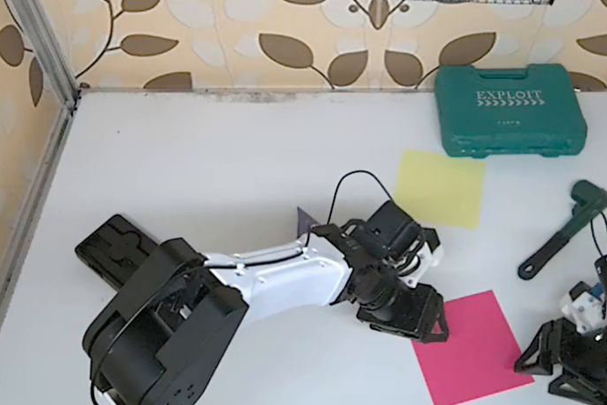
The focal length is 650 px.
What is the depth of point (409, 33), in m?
1.167
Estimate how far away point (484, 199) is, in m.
1.075
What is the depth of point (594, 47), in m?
1.187
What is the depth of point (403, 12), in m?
1.134
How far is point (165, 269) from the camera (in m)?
0.525
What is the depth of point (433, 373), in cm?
86.6
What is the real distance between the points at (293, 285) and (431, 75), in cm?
73.4
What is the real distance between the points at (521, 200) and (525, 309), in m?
0.192
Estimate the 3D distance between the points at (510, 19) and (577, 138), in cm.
23.8
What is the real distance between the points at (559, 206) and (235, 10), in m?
0.645
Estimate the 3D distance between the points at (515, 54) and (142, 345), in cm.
90.7
